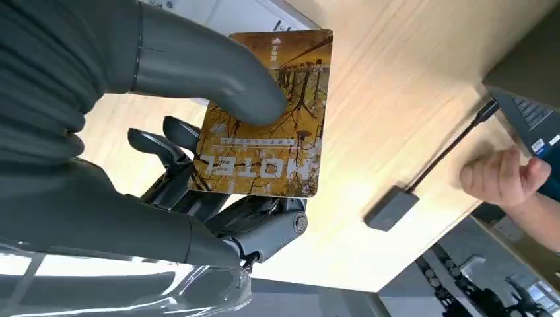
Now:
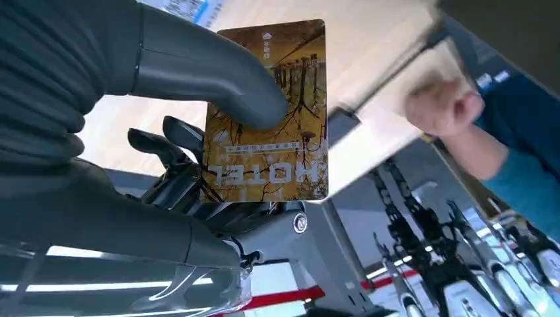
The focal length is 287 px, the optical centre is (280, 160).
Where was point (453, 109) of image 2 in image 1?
[519, 177]
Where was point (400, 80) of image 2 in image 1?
[454, 154]
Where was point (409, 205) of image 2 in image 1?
[462, 286]
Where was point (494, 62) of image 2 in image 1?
[547, 126]
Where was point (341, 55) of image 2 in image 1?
[397, 135]
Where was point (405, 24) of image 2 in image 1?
[454, 102]
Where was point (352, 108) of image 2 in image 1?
[409, 186]
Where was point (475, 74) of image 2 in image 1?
[530, 141]
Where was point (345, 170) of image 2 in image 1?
[403, 251]
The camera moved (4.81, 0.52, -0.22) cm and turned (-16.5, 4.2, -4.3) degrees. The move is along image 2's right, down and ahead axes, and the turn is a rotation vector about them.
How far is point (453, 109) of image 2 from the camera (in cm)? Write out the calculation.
Same point in image 1: (519, 177)
Lens distortion: small
Without the rotation = (519, 177) rotated by (16.5, -4.2, 4.3) degrees = (490, 111)
Parallax in x = 490 - 453 = 37 px
Pixels from centre = 490 - 280 = 210 px
Depth = (focal length * move right - pixels from centre * move ahead) / parallax = (287 * 4.81 - 210 * (-0.22)) / 37 = (1380.47 - (-46.2)) / 37 = 1426.67 / 37 = 38.6 cm
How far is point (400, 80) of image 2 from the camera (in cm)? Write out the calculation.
Same point in image 1: (454, 154)
Lens distortion: small
Without the rotation = (454, 154) rotated by (16.5, -4.2, 4.3) degrees = (436, 83)
Parallax in x = 436 - 400 = 36 px
Pixels from centre = 436 - 280 = 156 px
Depth = (focal length * move right - pixels from centre * move ahead) / parallax = (287 * 4.81 - 156 * (-0.22)) / 36 = (1380.47 - (-34.32)) / 36 = 1414.79 / 36 = 39.3 cm
